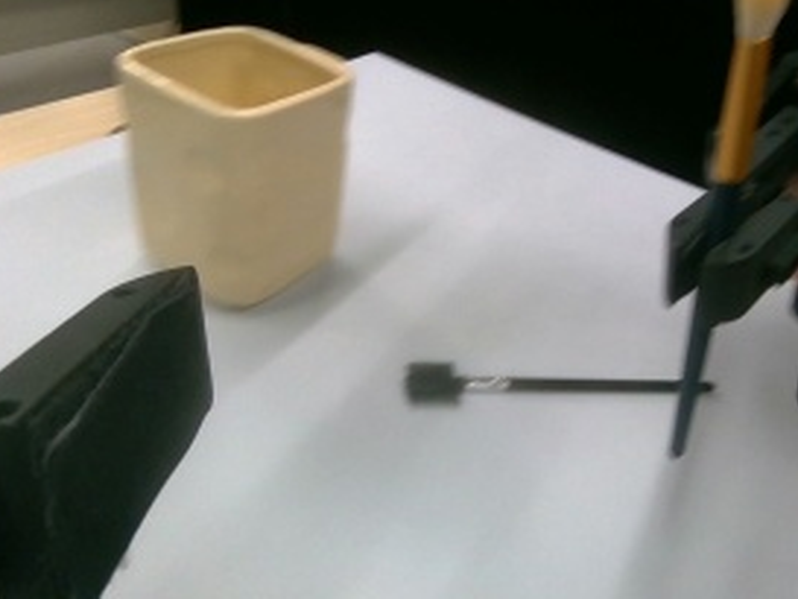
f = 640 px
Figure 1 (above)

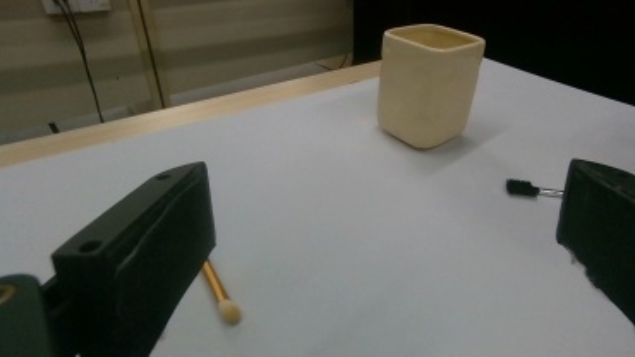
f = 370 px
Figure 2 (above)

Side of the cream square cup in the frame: right.
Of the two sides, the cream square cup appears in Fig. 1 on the left.
